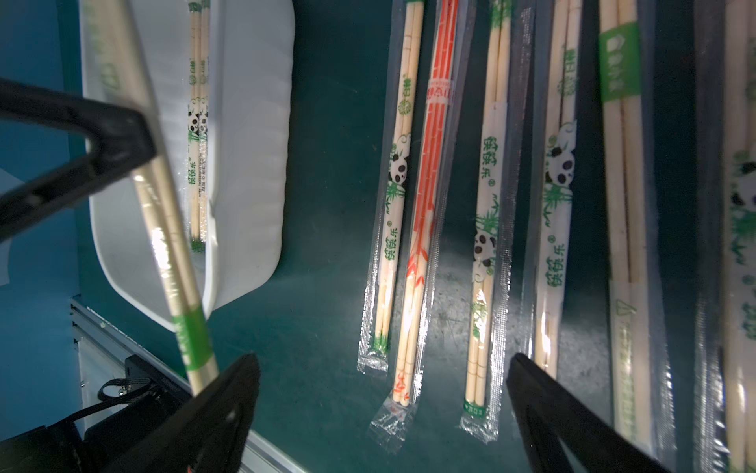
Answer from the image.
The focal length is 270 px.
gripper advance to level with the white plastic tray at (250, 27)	11.3 centimeters
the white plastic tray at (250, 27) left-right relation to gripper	Left
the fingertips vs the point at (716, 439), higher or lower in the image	Higher
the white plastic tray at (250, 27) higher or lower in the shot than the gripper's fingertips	Higher
